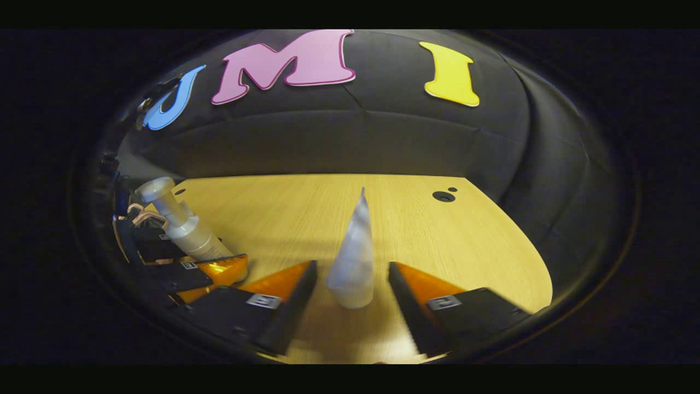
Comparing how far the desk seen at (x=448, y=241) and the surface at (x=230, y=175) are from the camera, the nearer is the desk seen at (x=448, y=241).
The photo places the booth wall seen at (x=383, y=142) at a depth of 40.3 centimeters.
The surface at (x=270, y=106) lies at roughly 29.9 centimeters from the camera.
